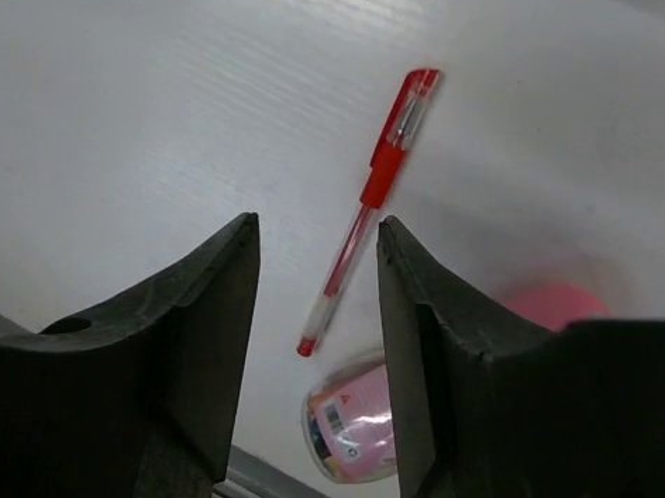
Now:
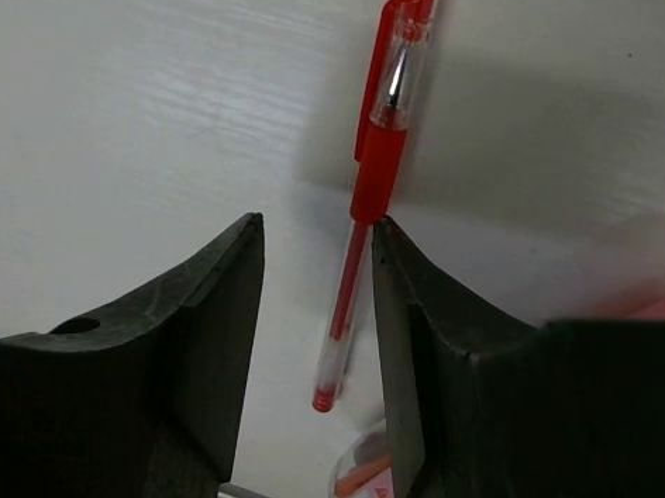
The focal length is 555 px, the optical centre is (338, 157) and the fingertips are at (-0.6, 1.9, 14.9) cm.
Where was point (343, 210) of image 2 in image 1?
[355, 197]
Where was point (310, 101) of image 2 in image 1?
[346, 121]
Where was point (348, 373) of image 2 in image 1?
[331, 324]
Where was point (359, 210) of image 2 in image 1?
[367, 199]
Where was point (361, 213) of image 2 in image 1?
[368, 201]
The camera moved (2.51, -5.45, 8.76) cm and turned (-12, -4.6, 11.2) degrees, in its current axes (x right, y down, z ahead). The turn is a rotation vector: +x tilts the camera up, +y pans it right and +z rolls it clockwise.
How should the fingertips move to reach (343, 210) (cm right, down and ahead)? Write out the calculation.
Match in image 1: (355, 197)
Lens distortion: small
Corrected for the turn = (355, 197) rotated by (12, 4.6, -11.2) degrees = (396, 72)
Disparity in y = 72 - 210 = -138 px
Pixels from centre = 72 - 157 = -85 px
Depth = (focal length · move down - pixels from centre · move ahead) / disparity = (555 · (-5.45) - (-85) · 8.76) / (-138) = (-3024.75 - (-744.6)) / (-138) = -2280.15 / (-138) = 16.5 cm
Right of the camera = (x - centre x) · depth / focal length = (343 - 338) · 16.5 / 555 = 0.1 cm
Down from the camera = (y - centre y) · depth / focal length = (210 - 157) · 16.5 / 555 = 1.6 cm
Offset = (right, down, depth) - fingertips = (0.1, 1.6, 16.5) - (-0.6, 1.9, 14.9) = (0.7, -0.3, 1.6) cm
Between the fingers? maybe
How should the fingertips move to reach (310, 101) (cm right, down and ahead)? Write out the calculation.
Match in image 1: (346, 121)
Lens distortion: small
Corrected for the turn = (346, 121) rotated by (12, 4.6, -11.2) degrees = (373, -4)
Disparity in y = -4 - 101 = -105 px
Pixels from centre = -4 - 157 = -161 px
Depth = (focal length · move down - pixels from centre · move ahead) / disparity = (555 · (-5.45) - (-161) · 8.76) / (-105) = (-3024.75 - (-1410.36)) / (-105) = -1614.39 / (-105) = 15.4 cm
Right of the camera = (x - centre x) · depth / focal length = (310 - 338) · 15.4 / 555 = -0.8 cm
Down from the camera = (y - centre y) · depth / focal length = (101 - 157) · 15.4 / 555 = -1.6 cm
Offset = (right, down, depth) - fingertips = (-0.8, -1.6, 15.4) - (-0.6, 1.9, 14.9) = (-0.2, -3.5, 0.5) cm
Between the fingers? no
